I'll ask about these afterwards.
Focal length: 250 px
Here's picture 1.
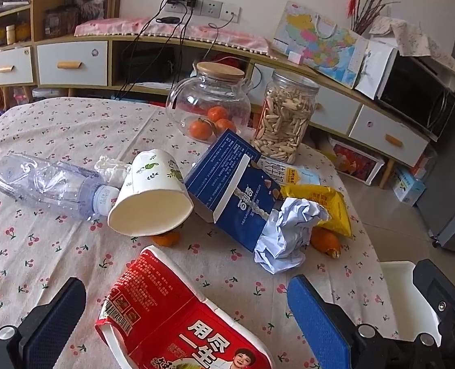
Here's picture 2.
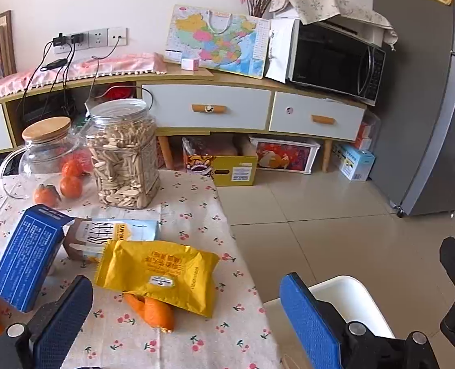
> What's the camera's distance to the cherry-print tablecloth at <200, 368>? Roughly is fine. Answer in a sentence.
The depth is 7 inches.
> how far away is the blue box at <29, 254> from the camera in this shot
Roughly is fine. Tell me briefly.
About 8 inches.
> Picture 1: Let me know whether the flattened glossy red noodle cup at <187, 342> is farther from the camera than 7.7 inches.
Nope
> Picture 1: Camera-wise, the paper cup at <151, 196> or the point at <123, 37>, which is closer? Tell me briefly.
Closer: the paper cup at <151, 196>
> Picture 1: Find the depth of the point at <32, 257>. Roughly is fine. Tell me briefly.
Around 7 inches.
